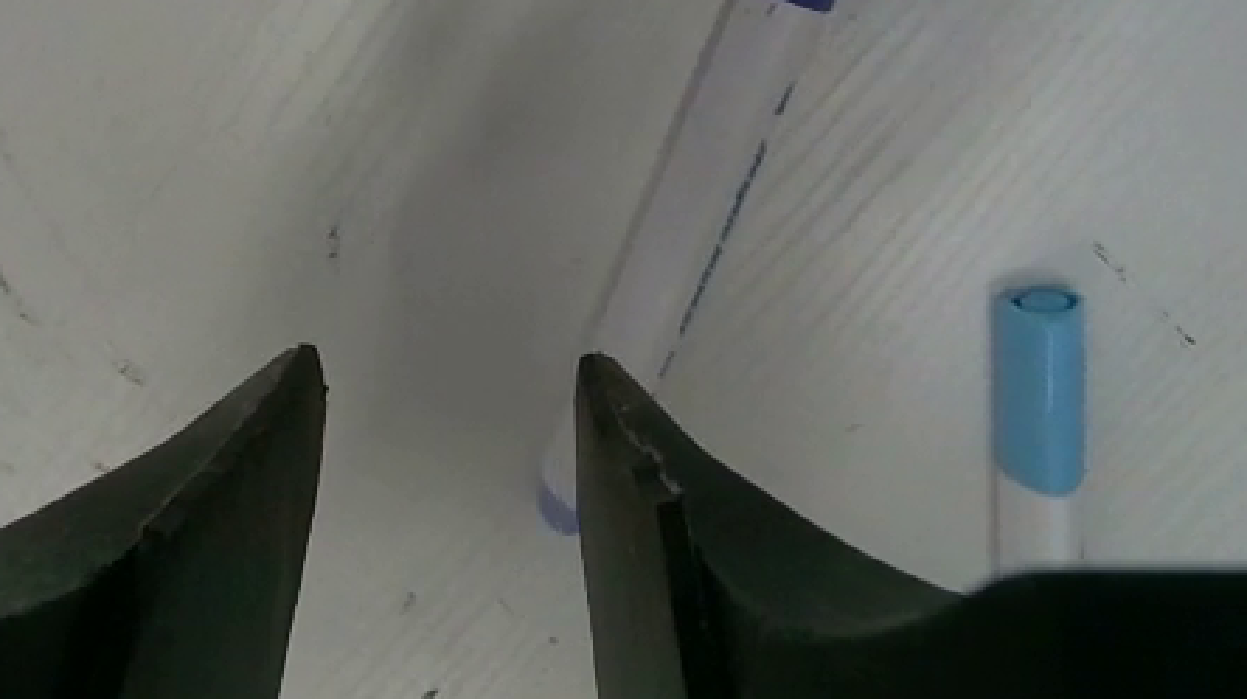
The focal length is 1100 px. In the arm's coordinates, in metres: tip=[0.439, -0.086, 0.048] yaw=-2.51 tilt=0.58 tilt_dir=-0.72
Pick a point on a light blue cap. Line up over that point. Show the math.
Light blue cap: at (1037, 321)
Where the gripper would land: (484, 295)
Gap right in the image ≈ 0.085 m
Gap up in the image ≈ 0.003 m
Image right, in the arm's axes = (cos(yaw), sin(yaw)) = (cos(-2.51), sin(-2.51)) = (-0.807, -0.590)
Image up, in the arm's axes = (-sin(yaw), cos(yaw)) = (0.590, -0.807)
Move = gap right × image right + gap up × image up = 0.085 × (-0.807, -0.590) + 0.003 × (0.590, -0.807) = (-0.067, -0.053) m
New position = tip + move = (0.439, -0.086) + (-0.067, -0.053) = (0.372, -0.139) m
Length of the move = √((-0.067)² + (-0.053)²) = 0.085 m
Lined up to begin with (within 0.02 m)? 0.085 ≥ 0.02, so no
